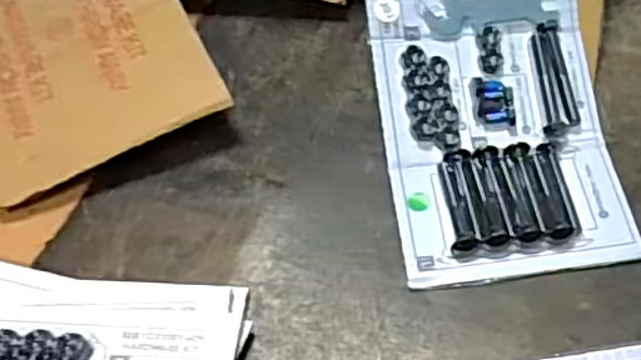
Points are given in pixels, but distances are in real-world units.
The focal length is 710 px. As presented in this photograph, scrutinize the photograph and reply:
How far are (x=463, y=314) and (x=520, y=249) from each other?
0.186ft

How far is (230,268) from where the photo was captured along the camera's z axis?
0.44 meters

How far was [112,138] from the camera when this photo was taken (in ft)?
1.58

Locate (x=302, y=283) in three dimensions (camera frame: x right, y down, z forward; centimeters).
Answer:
(-0.9, 6.1, 42.4)

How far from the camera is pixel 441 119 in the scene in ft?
1.53

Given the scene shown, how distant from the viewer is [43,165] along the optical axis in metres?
0.49

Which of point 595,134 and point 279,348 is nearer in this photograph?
point 279,348

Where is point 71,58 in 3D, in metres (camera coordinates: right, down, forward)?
(-0.155, -0.077, 0.526)

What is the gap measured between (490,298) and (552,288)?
0.04m

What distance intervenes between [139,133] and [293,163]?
93 millimetres

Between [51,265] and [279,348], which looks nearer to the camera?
[279,348]

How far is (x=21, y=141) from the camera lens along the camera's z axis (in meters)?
0.50

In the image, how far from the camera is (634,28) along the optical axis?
53.6cm

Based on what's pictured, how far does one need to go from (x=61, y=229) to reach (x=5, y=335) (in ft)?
0.29

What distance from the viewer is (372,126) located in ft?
1.61

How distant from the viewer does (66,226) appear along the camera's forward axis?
0.47 meters

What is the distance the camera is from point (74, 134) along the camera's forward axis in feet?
1.61

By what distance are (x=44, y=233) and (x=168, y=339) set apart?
4.81 inches

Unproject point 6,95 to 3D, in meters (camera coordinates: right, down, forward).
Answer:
(-0.194, -0.051, 0.524)

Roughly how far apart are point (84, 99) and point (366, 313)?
0.23 m
